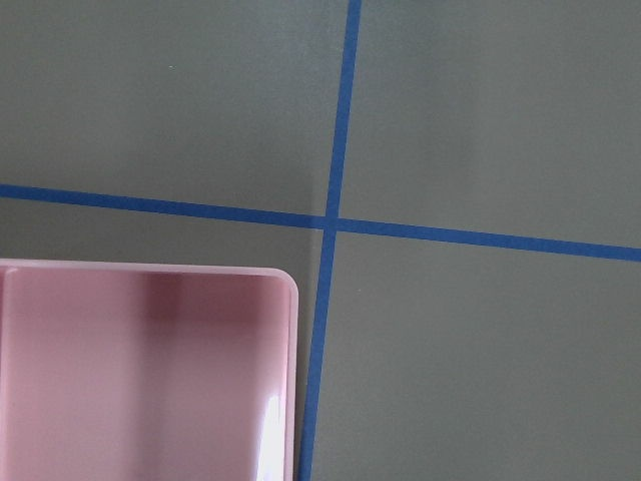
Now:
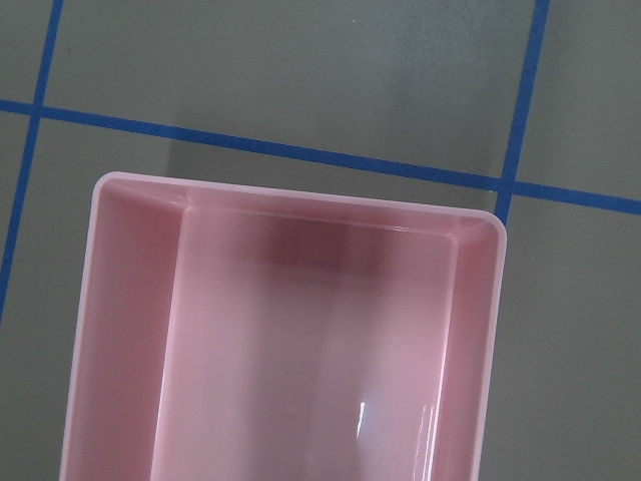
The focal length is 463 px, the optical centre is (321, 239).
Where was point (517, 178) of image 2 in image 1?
[340, 216]
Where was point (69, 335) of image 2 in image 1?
out of view
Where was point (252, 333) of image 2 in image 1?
[91, 393]
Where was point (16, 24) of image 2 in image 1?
out of view
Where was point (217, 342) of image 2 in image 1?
[55, 407]
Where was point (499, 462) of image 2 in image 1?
out of view
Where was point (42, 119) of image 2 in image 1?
out of view
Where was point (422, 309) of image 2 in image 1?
[261, 350]
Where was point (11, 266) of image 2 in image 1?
out of view
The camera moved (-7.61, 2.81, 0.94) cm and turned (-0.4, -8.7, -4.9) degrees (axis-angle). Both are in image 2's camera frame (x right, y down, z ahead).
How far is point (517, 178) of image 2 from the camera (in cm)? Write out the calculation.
Match in image 1: (340, 216)
Lens distortion: small
With the camera's turn undone = (340, 216) rotated by (0.4, 8.7, 4.9) degrees = (413, 217)
Shift in x = 413 − 517 = -104 px
Pixels from centre = 413 − 321 = 92 px
Depth = (focal length × move right − pixels from centre × move ahead) / shift = (463 × (-7.61) − 92 × 0.94) / (-104) = (-3523.43 − 86.48) / (-104) = -3609.91 / (-104) = 34.7 cm
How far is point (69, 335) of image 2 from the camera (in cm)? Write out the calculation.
Match in image 1: out of view, so can't triangulate
Estimated depth ≈ 40.3 cm
